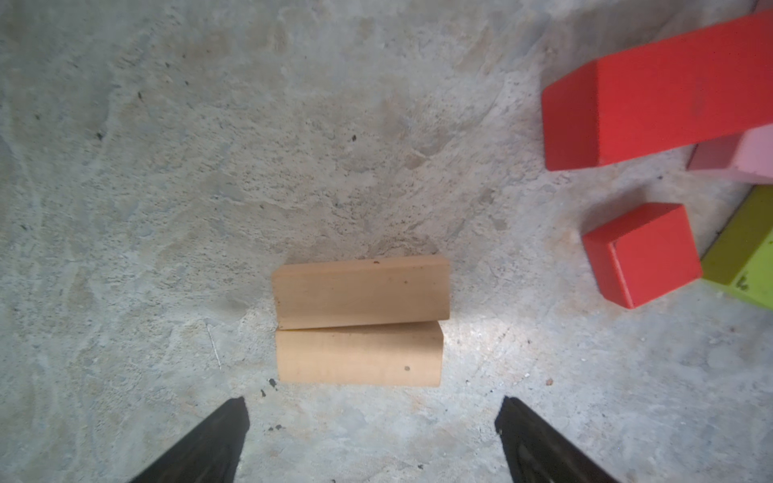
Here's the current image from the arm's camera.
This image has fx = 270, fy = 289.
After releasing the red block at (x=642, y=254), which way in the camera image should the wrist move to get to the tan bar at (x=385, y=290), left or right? Left.
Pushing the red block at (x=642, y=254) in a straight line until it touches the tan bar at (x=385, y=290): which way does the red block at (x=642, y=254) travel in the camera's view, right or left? Left.
